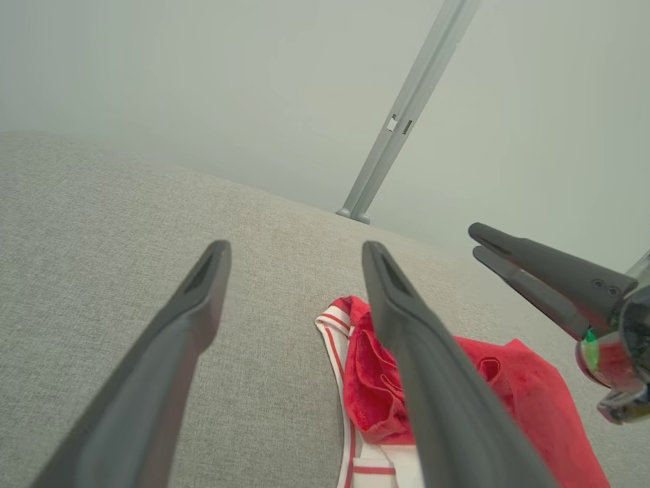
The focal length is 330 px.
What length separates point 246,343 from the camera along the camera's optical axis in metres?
0.239

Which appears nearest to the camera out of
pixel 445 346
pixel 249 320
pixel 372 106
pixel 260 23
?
pixel 445 346

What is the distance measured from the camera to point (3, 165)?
28.4 cm

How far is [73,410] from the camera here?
162 millimetres

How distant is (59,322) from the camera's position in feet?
0.626

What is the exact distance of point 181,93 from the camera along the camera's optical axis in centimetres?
63.5

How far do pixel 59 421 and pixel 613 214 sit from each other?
1260mm

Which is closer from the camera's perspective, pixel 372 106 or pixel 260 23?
pixel 260 23

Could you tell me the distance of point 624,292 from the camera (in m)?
0.165

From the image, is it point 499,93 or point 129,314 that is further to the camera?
point 499,93

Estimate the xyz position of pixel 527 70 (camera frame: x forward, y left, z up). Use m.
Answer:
(0.717, -0.422, 0.363)

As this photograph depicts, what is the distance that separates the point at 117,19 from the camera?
21.12 inches

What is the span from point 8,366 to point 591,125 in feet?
3.539

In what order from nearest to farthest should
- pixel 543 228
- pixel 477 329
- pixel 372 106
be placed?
pixel 477 329
pixel 372 106
pixel 543 228

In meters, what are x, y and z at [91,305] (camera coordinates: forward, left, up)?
(0.209, 0.158, -0.042)

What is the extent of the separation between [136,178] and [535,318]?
53.7 centimetres

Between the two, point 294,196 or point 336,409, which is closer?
point 336,409

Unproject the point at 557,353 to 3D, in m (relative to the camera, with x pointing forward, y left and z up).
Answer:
(0.420, -0.274, -0.129)

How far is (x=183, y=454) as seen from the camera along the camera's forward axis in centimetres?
17.2

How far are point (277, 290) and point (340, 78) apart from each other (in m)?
0.536

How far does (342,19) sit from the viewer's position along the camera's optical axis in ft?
1.985

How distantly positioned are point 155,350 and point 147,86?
71.6cm

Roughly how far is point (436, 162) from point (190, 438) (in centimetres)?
78.6
